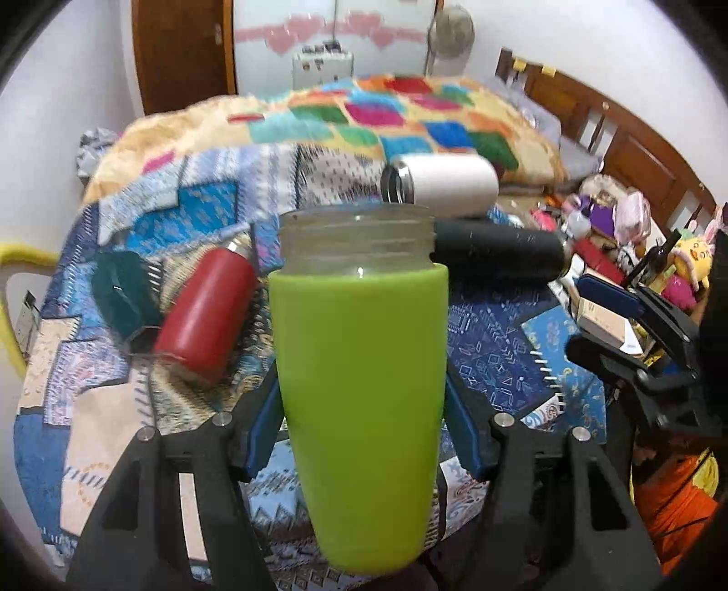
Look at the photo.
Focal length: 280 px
the red cup located at (205,314) z distance from camera = 18 cm
d(the red cup located at (205,314), the green cup located at (360,391)) = 16 cm
d_depth(the black cup located at (496,250), the green cup located at (360,391)) = 17 cm
measured depth of the white cup located at (446,187) = 29 cm
